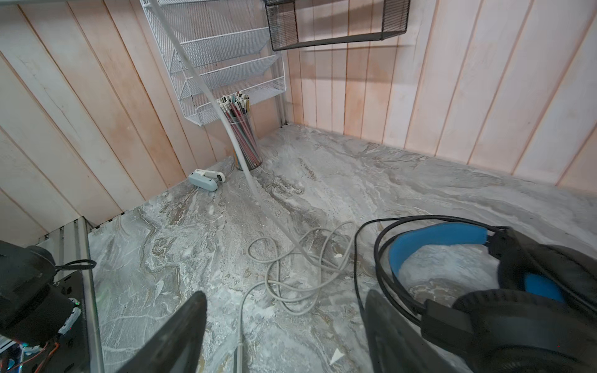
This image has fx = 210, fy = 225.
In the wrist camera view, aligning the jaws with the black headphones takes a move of 198 mm right and 88 mm down.
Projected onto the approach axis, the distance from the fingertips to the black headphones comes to 40 mm.
